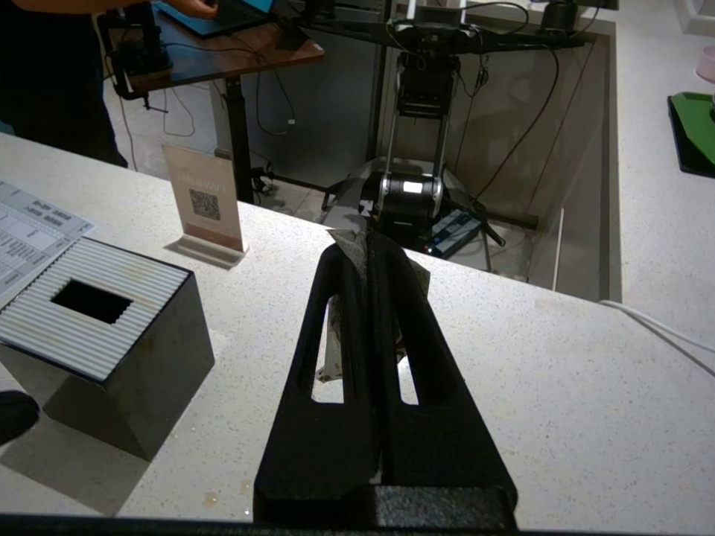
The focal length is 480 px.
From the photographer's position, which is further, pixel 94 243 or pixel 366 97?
pixel 366 97

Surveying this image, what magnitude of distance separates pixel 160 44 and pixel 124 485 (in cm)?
110.5

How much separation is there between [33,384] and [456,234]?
136.8 cm

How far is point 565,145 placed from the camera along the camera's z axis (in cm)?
162.2

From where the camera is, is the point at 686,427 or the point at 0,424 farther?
the point at 686,427

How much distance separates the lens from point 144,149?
212.4 centimetres

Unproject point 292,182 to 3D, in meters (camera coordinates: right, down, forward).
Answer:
(-0.296, -0.386, 2.157)

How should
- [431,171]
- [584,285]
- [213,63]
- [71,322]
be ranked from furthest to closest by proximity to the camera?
[431,171]
[213,63]
[584,285]
[71,322]

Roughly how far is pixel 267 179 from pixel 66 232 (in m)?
1.52

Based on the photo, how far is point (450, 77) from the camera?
4.357 feet

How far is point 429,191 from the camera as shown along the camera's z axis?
57.91 inches

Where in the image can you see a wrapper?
(359, 252)

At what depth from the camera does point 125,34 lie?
1192 mm

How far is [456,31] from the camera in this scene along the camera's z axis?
121.9 centimetres

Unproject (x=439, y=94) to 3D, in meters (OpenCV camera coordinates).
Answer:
(0.227, -0.484, 1.363)

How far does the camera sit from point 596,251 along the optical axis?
2.964ft

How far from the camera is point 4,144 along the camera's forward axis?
33.73 inches

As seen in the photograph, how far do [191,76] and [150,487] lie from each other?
40.97 inches
